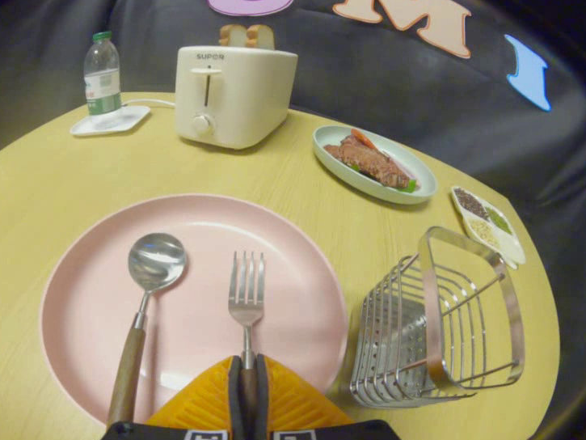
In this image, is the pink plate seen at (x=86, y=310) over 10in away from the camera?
no
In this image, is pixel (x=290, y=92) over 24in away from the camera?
no
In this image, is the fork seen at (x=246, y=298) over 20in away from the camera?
no
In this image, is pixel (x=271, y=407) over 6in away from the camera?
no
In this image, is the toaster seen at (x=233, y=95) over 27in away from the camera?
no
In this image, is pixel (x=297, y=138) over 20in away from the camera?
no
